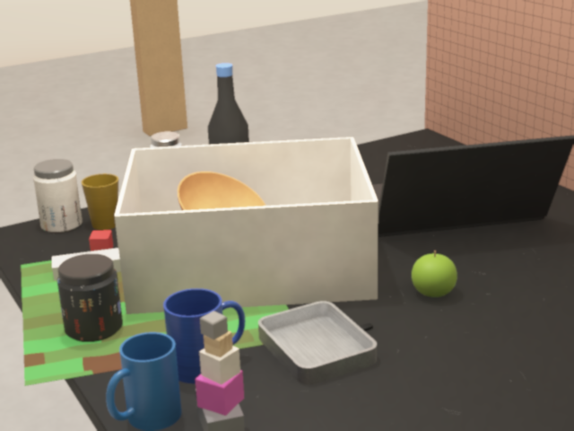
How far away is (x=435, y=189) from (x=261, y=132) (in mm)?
2843

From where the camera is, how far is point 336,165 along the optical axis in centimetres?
172.3

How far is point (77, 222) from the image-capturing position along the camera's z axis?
1788 mm

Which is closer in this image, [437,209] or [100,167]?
[437,209]

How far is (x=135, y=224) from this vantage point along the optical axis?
4.677 feet

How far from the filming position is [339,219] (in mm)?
1443

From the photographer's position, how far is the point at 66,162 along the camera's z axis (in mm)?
1772

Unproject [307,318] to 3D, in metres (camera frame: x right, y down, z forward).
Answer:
(0.031, 0.158, 1.444)

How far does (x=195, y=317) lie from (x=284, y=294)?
0.259 meters

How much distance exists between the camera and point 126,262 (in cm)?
145.0

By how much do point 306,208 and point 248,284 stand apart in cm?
15.5

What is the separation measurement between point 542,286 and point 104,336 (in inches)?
27.55

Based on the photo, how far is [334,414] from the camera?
122.7 cm

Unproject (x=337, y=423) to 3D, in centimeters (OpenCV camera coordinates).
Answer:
(6.5, 26.7, 120.9)

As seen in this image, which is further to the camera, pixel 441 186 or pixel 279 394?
pixel 441 186

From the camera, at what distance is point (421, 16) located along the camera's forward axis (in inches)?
261.16

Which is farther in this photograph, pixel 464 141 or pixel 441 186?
pixel 464 141

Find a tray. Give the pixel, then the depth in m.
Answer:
[317, 342], 1.384 m

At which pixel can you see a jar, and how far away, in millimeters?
(57, 196), 1744 millimeters
